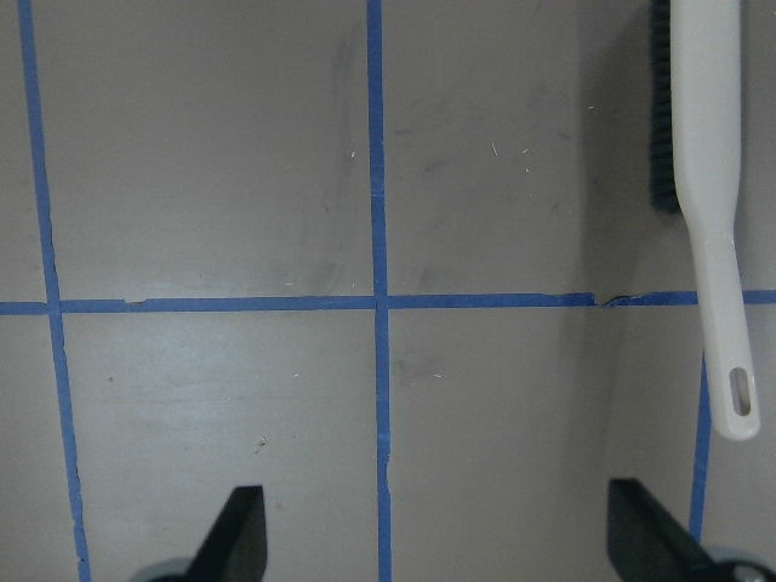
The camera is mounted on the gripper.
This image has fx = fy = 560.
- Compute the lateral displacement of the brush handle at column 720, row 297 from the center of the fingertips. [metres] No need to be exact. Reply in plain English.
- With respect to the gripper tips, the lateral displacement of the brush handle at column 720, row 297 is 0.18 m right.
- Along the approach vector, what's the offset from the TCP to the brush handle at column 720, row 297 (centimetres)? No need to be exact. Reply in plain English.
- In the gripper's forward direction, the gap from the tips to the brush handle at column 720, row 297 measures 18 cm.
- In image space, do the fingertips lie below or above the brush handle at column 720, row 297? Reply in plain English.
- In the shot, the fingertips are below the brush handle at column 720, row 297.
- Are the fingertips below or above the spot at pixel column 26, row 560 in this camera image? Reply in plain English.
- In the camera image, the fingertips are above the spot at pixel column 26, row 560.
